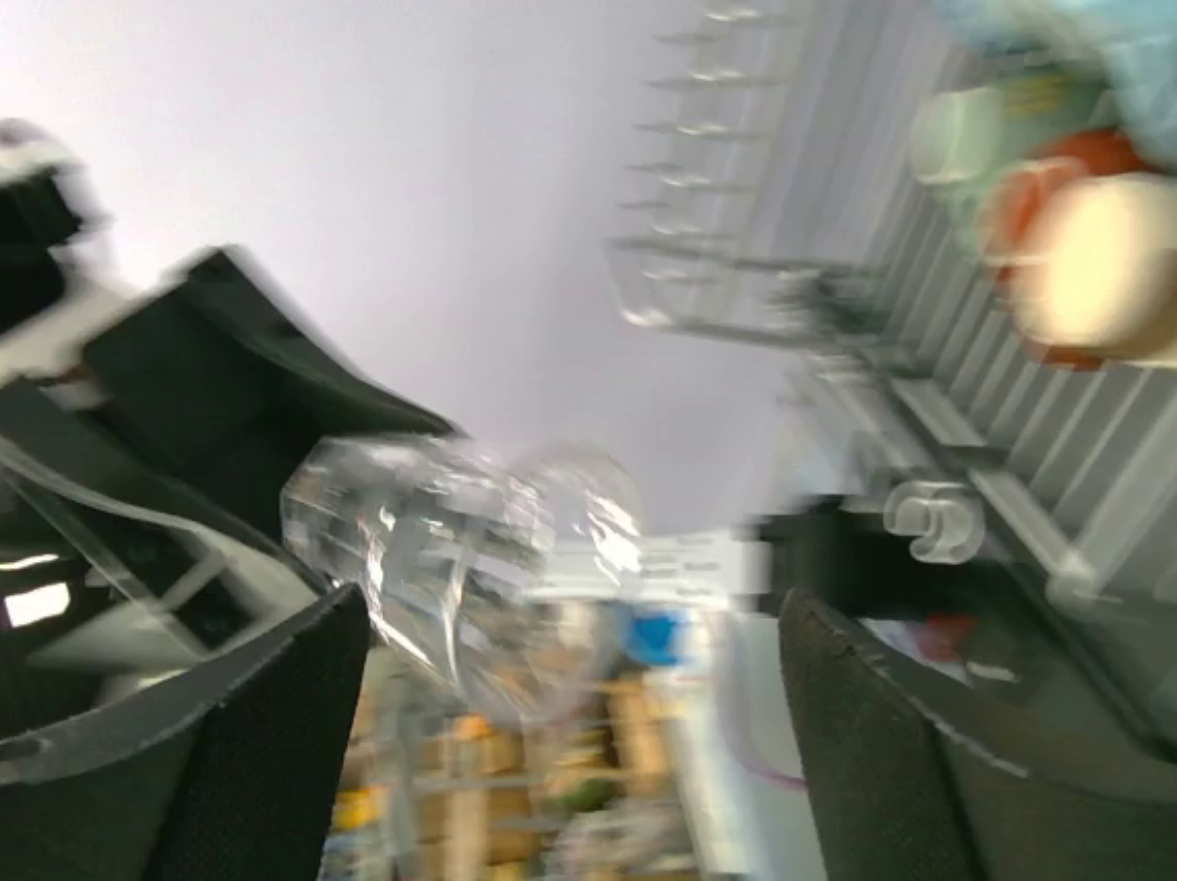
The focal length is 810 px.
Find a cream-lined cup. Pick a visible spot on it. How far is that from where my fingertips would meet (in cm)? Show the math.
Where the fingertips would meet: pixel (573, 593), depth ≈ 14.9 cm
Cream-lined cup: pixel (1134, 278), depth ≈ 28.4 cm
Forward = object depth − fingertip depth = 28.4 − 14.9 = 13.5 cm
Right of the fingertips ≈ 19.6 cm
Down from the fingertips ≈ -9.5 cm
Total distance = √(forward² + right² + down²) = √(13.5² + 19.6² + (-9.5)²) = 25.6 cm
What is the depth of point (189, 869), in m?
0.081
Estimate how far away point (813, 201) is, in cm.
68.7
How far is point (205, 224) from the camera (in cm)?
64.7
